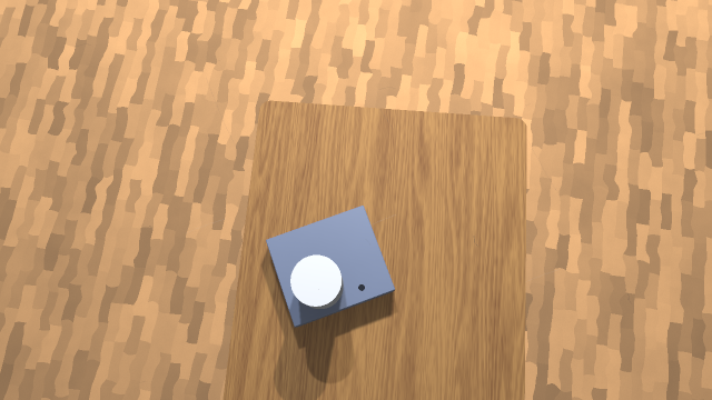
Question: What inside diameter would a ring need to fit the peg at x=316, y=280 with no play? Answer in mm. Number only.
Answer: 38

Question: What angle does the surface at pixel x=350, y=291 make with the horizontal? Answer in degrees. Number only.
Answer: 0

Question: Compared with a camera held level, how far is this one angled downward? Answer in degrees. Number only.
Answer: 77

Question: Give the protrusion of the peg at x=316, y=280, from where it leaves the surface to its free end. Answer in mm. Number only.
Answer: 47

